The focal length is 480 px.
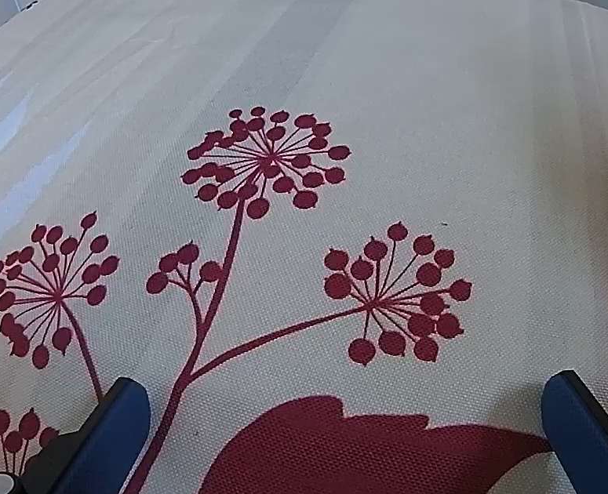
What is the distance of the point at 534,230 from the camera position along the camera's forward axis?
13.3cm

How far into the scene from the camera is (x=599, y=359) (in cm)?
10.6

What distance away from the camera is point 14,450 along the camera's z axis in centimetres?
10.5

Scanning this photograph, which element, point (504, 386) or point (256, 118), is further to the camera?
point (256, 118)

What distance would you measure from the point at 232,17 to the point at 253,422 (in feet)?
0.664

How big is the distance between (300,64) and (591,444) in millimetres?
176

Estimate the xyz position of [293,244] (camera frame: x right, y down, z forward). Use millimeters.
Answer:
(-3, -1, 138)

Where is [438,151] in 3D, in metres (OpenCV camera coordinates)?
(0.045, -0.032, 0.156)

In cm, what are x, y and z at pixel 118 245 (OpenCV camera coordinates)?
(-5.8, 0.0, 14.3)

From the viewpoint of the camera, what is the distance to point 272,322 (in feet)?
0.404

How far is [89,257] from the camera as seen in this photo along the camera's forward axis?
14.1 cm

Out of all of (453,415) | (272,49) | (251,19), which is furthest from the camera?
(251,19)

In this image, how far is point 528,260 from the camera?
12.7 centimetres

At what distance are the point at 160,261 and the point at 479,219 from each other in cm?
9.6

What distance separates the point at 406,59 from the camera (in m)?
0.192

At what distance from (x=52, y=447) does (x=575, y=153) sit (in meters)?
0.180

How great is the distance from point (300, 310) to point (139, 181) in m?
0.077

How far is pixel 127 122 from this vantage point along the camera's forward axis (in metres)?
0.181

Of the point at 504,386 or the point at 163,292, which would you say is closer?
the point at 504,386

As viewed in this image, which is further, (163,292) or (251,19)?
(251,19)

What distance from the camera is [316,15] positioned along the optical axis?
222mm

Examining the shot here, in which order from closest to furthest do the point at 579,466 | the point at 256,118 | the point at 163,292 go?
the point at 579,466, the point at 163,292, the point at 256,118

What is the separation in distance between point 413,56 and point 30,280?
6.82 inches
